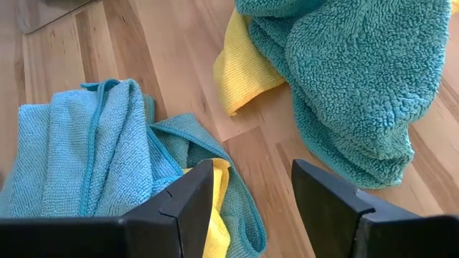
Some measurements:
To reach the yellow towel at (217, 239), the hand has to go left.
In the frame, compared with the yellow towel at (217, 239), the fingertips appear higher.
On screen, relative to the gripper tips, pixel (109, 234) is lower.
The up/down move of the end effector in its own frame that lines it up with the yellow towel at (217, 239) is 3 inches down.
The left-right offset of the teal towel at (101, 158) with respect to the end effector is 4 inches left.
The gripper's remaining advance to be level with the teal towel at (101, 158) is 2 inches.
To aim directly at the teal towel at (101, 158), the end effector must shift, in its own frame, down.
